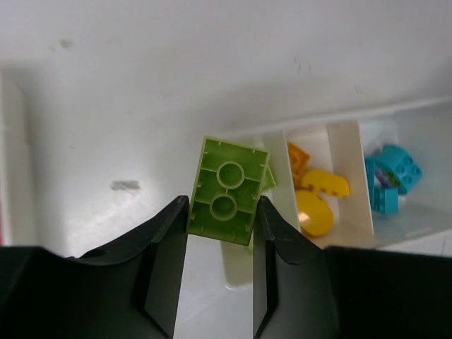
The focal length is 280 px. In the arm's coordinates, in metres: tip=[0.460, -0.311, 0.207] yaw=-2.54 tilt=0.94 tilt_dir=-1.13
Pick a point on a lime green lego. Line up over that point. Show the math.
Lime green lego: at (227, 191)
Spot straight below the gripper: (214, 203)
Offset right in the picture ≈ 0.004 m
Offset up in the picture ≈ 0.007 m
Picture right, in the arm's axes = (cos(yaw), sin(yaw)) = (cos(-2.54), sin(-2.54)) = (-0.824, -0.566)
Picture up, in the arm's axes = (-sin(yaw), cos(yaw)) = (0.566, -0.824)
Move = offset right × picture right + offset up × picture up = 0.004 × (-0.824, -0.566) + 0.007 × (0.566, -0.824) = (0.001, -0.008) m
Target = tip + move = (0.460, -0.311) + (0.001, -0.008) = (0.461, -0.319) m
Distance to move = √(0.001² + (-0.008)²) = 0.008 m
Already lined up (within 0.02 m)? 0.008 < 0.02, so yes
